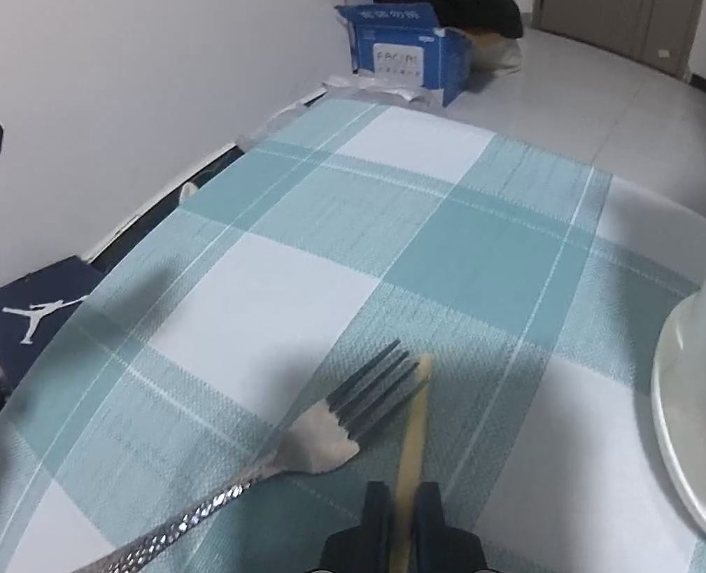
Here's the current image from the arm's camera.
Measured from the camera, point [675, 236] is 16.4 cm away.
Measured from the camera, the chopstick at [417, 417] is 12.4 cm away.
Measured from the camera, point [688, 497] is 8.7 cm away.
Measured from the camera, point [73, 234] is 74.5 cm away.
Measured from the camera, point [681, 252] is 15.7 cm away.
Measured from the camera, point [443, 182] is 19.9 cm away.
